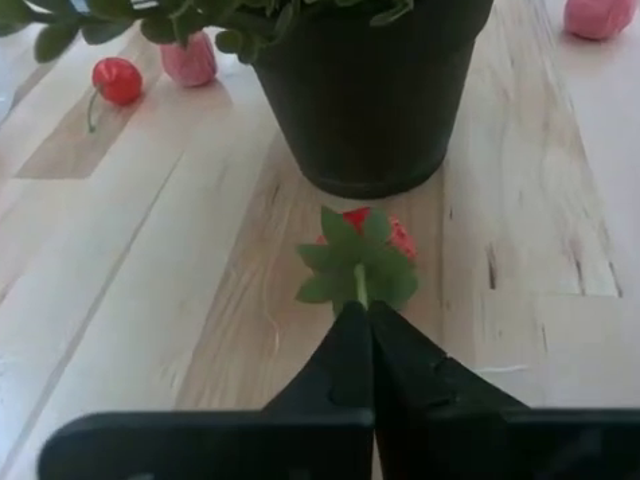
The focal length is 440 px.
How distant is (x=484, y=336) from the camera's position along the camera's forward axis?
129 mm

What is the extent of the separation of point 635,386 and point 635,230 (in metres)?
0.056

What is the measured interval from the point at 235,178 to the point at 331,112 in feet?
0.239

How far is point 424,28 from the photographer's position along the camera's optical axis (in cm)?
10.9

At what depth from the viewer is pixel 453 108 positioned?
153mm

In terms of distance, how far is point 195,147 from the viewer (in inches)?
8.35

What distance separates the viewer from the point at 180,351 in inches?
5.62

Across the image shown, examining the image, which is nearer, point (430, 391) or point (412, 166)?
point (430, 391)

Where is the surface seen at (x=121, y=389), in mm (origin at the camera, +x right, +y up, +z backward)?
(-63, -47, -138)

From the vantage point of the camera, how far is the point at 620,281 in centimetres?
13.3

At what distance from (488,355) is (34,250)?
0.597ft

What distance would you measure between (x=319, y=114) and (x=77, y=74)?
225mm

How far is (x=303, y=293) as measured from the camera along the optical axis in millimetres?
149

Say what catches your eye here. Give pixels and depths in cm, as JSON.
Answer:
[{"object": "strawberry", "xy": [362, 256], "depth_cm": 13.8}, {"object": "dark plant pot", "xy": [369, 92], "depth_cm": 12.4}, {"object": "wooden table", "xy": [160, 335], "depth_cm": 14.8}]

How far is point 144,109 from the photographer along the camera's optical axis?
0.241m

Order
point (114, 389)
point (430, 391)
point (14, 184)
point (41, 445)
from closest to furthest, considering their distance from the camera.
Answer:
point (41, 445), point (430, 391), point (114, 389), point (14, 184)

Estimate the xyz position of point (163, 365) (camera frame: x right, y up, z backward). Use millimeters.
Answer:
(-51, -40, -140)

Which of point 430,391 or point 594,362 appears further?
point 594,362
